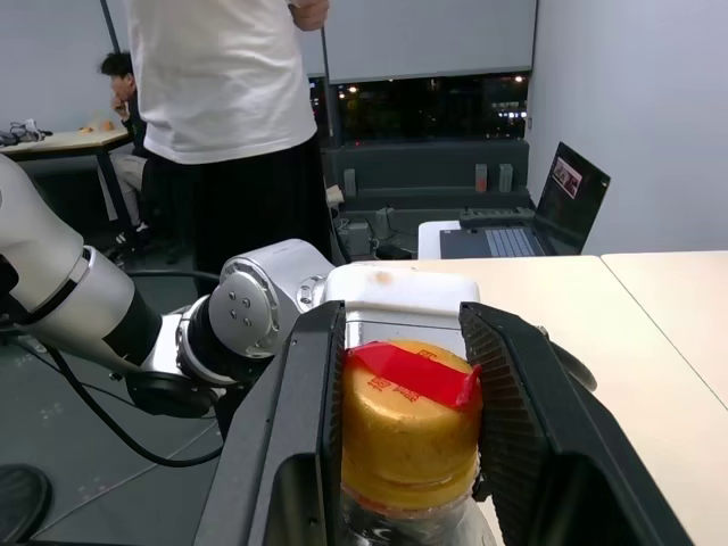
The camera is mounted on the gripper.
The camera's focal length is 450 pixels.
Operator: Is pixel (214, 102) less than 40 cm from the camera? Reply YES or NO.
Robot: NO
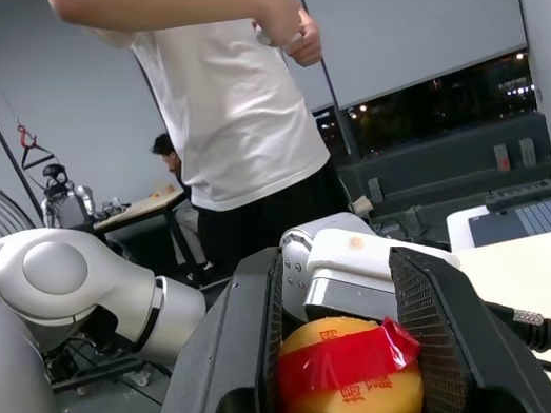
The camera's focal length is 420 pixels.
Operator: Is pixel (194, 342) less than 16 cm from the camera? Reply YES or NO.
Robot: YES
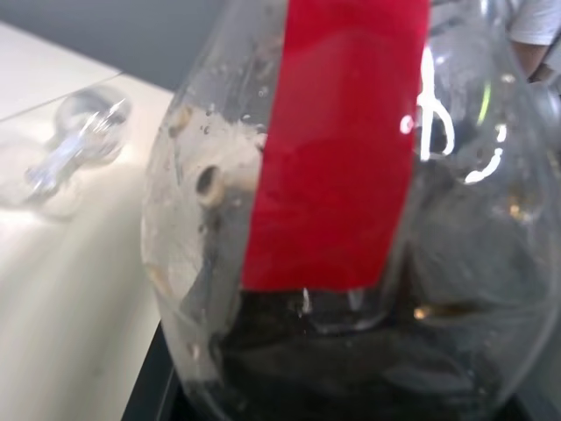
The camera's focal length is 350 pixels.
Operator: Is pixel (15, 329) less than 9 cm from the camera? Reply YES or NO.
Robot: NO
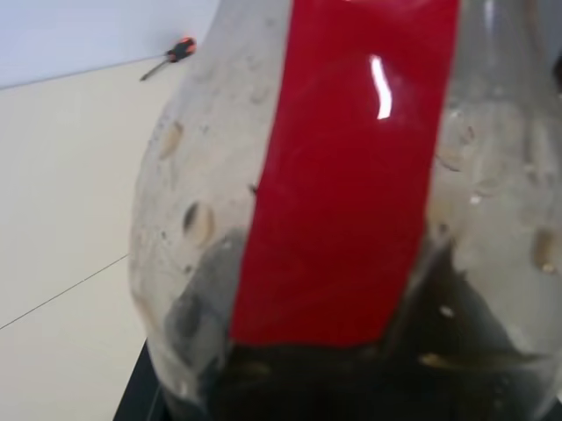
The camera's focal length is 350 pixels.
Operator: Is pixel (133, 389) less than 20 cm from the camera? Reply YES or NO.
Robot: YES
